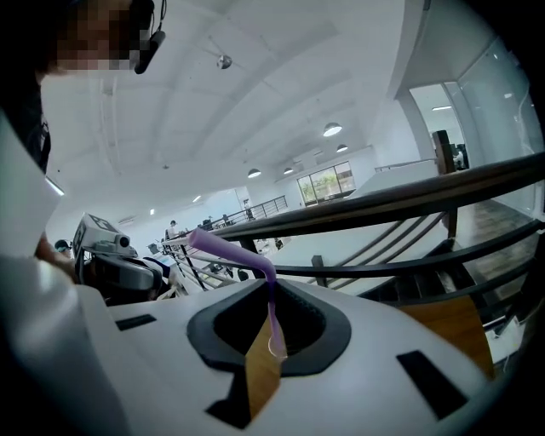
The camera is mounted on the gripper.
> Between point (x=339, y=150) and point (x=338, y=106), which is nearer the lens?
point (x=338, y=106)
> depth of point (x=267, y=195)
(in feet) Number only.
22.3
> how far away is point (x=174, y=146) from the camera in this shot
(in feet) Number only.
10.4
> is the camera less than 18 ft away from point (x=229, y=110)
Yes.
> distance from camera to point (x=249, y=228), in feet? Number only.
1.8
